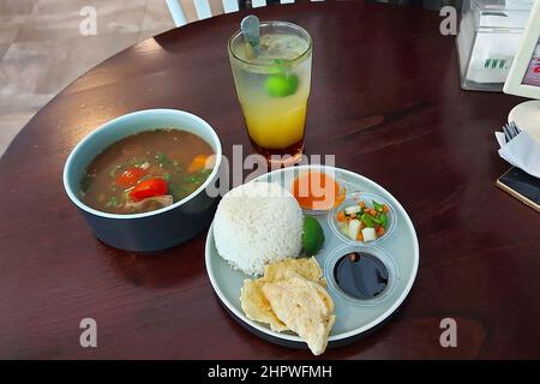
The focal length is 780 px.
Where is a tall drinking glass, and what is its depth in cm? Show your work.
Location: (274, 89)
Edge pixels: (270, 22), (280, 165)
Span in pixels = √((280 - 270)² + (165 - 22)²) = 143 px
Actual span ≈ 16.3 cm
Depth = focal length · actual span / span in pixels = 780 · 16.3 / 143 = 88.9 cm
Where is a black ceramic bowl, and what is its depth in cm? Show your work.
Location: (153, 221)
Edge pixels: (112, 120), (174, 245)
Span in pixels = √((174 - 112)² + (245 - 120)²) = 140 px
Actual span ≈ 14.5 cm
Depth = focal length · actual span / span in pixels = 780 · 14.5 / 140 = 80.8 cm
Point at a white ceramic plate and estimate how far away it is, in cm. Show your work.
Location: (330, 252)
Edge pixels: (215, 291), (417, 250)
Span in pixels = √((417 - 215)² + (291 - 250)²) = 206 px
Actual span ≈ 20.8 cm
Depth = focal length · actual span / span in pixels = 780 · 20.8 / 206 = 78.8 cm
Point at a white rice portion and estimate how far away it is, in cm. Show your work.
Location: (258, 226)
Edge pixels: (222, 257), (292, 196)
Span in pixels = √((292 - 222)² + (257 - 196)²) = 93 px
Actual span ≈ 9.4 cm
Depth = focal length · actual span / span in pixels = 780 · 9.4 / 93 = 78.8 cm
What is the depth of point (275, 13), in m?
1.114
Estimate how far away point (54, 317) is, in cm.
78.2
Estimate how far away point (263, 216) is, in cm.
79.3
